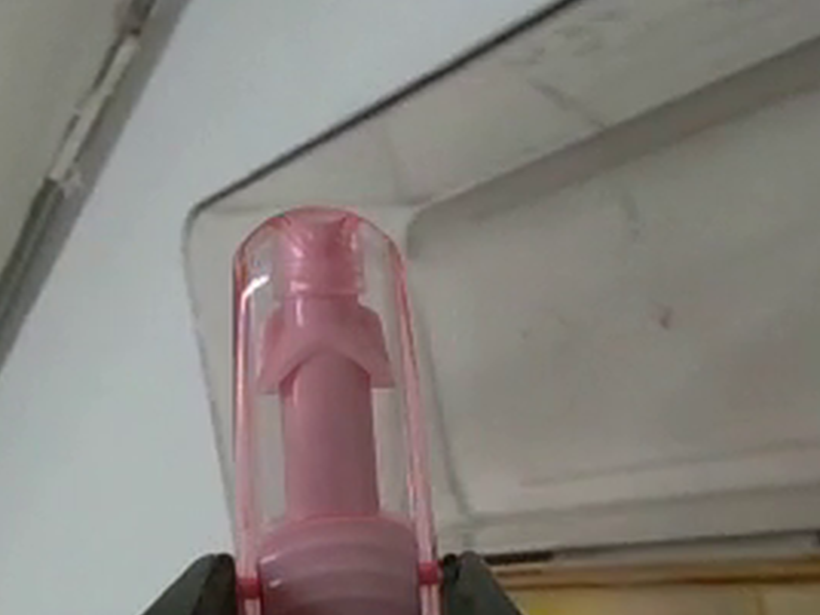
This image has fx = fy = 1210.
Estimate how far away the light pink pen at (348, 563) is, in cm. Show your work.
Actual size: about 2.3 cm
Endpoints: (240, 568), (436, 559)
Size in pixels = sqrt((436 - 240)^2 + (568 - 559)^2) = 196 px
Distance from the camera = focal length * actual size / size in pixels = 1210 * 2.3 / 196 = 14.2 cm
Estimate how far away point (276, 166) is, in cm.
22.3
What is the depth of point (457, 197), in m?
0.270
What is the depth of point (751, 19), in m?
0.206
